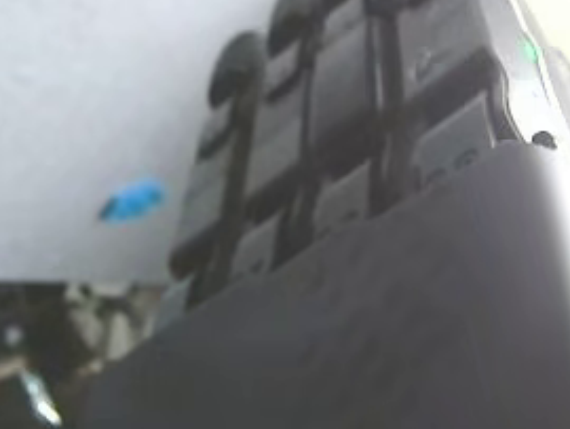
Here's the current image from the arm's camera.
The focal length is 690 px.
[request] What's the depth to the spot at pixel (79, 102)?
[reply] about 0.369 m
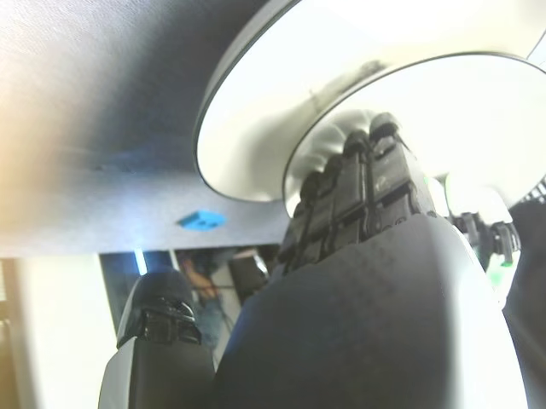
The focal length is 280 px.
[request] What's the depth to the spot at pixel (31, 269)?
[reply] about 0.429 m
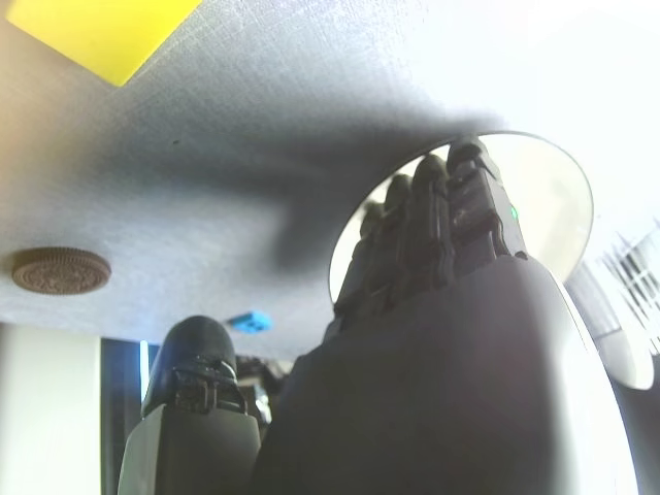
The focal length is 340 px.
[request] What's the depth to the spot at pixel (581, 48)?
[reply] about 0.155 m
